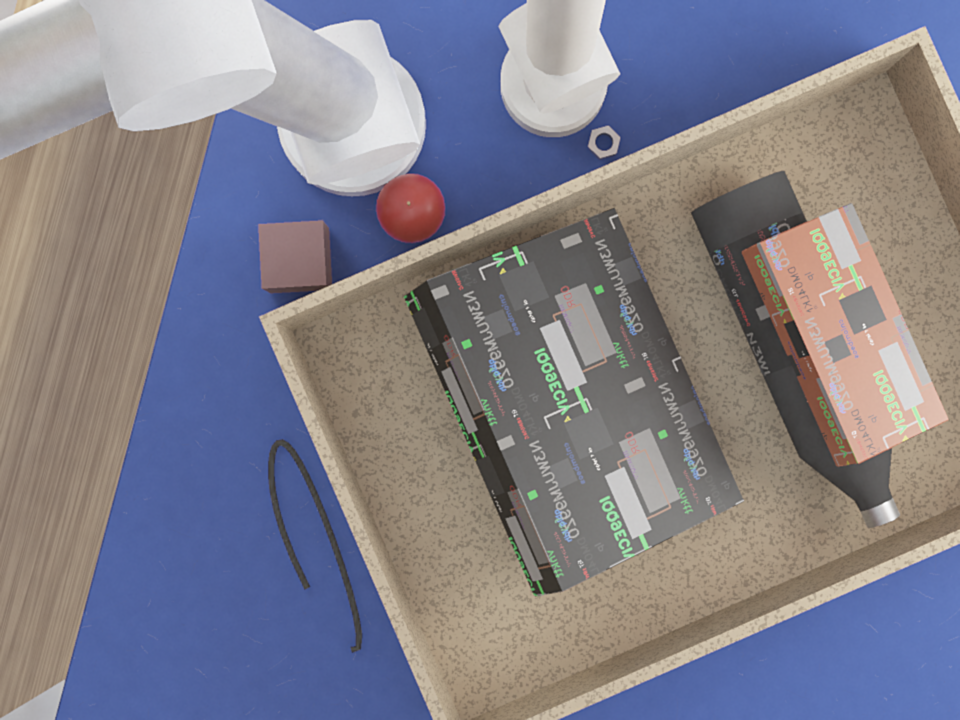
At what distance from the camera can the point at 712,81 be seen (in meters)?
1.52

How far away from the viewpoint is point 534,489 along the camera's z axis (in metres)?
1.38

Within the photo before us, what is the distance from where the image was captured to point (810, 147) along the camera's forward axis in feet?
4.96

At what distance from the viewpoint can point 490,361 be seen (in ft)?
4.55

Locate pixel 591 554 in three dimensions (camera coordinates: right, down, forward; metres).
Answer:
(0.091, 0.159, 1.385)

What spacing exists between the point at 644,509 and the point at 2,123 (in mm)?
640

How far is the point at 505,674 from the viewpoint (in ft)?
4.91

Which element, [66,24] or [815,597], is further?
[815,597]

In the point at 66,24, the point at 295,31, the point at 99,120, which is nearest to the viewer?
the point at 66,24

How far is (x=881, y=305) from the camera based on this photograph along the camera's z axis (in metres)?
1.39

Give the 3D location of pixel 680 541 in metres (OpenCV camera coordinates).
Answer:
(0.178, 0.161, 1.500)

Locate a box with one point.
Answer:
(573, 401)

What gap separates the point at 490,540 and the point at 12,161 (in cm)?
52.9

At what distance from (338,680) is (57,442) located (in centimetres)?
51.5

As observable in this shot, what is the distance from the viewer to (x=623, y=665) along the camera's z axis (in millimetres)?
1432

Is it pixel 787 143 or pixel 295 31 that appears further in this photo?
pixel 787 143

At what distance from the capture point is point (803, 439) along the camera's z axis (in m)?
1.44

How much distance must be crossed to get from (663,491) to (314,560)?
32.0cm
